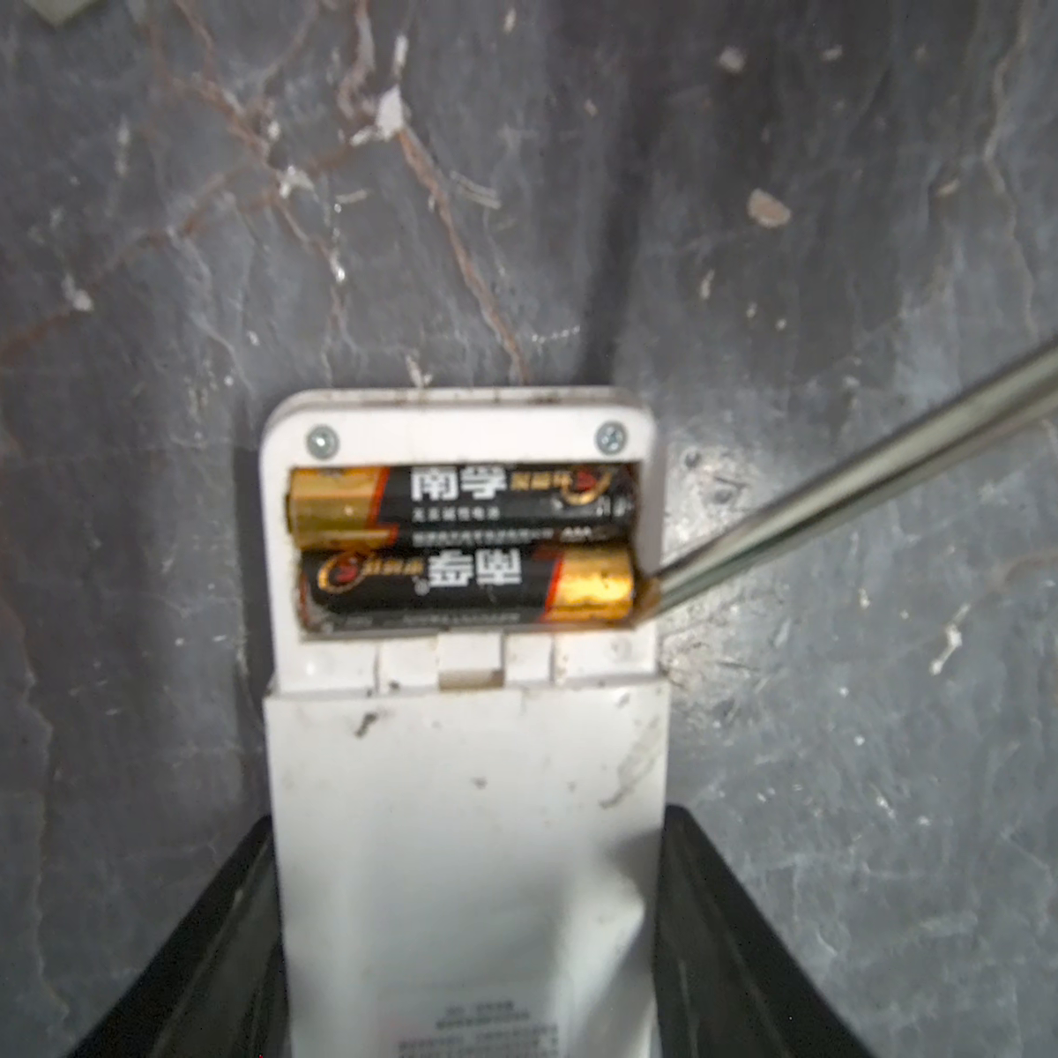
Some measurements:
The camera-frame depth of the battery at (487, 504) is 2.9 inches.
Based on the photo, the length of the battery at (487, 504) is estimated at 1.7 inches.
